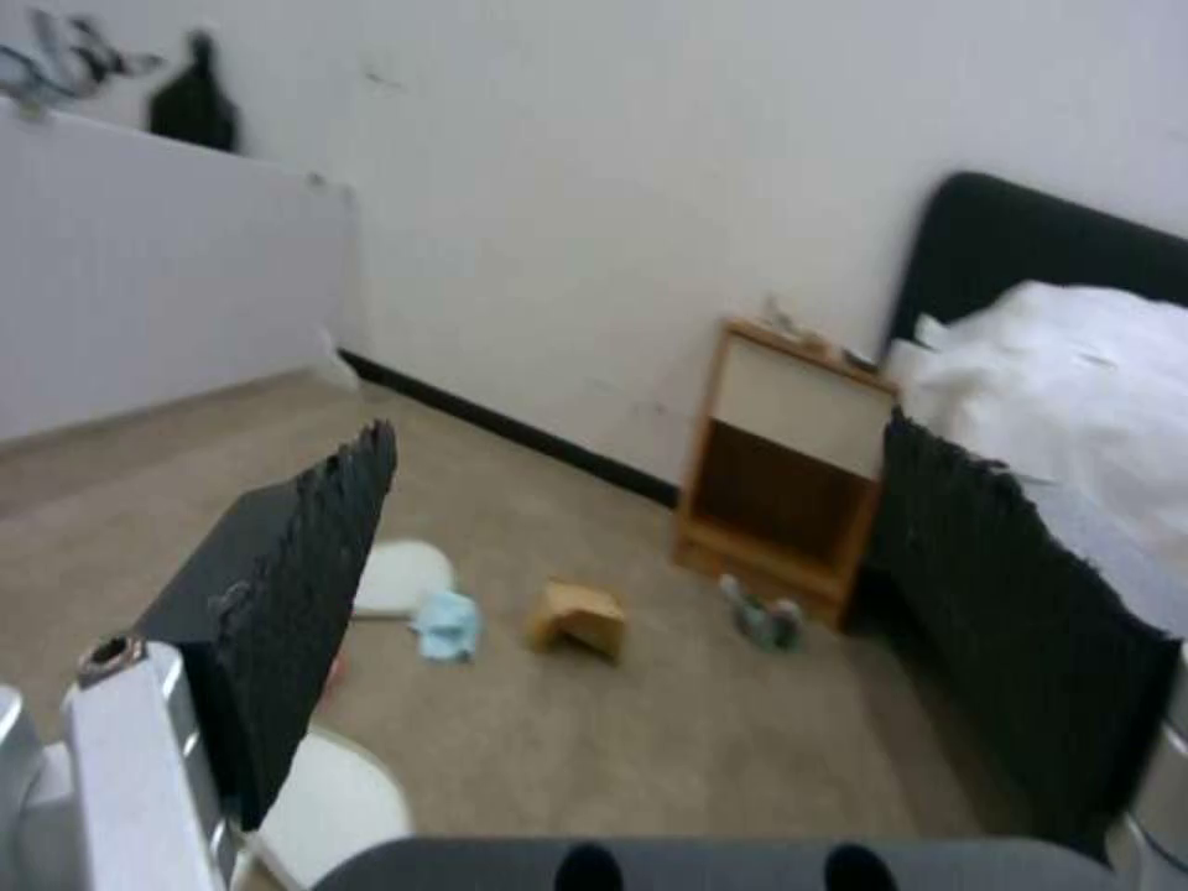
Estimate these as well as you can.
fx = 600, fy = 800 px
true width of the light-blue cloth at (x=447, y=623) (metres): 0.10
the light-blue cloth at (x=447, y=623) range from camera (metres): 0.90
